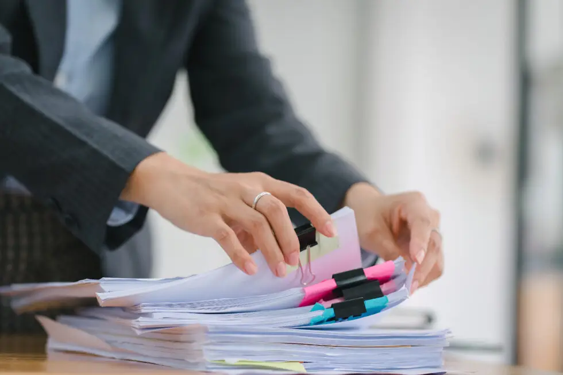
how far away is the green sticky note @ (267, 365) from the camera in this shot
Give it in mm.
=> 662 millimetres.
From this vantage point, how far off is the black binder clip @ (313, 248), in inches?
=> 29.9 inches.
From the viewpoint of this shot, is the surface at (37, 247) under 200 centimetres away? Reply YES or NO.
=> YES.
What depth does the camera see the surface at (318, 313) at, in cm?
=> 70.6 centimetres.
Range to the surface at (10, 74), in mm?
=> 833 millimetres.
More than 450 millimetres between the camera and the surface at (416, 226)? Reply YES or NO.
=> YES.
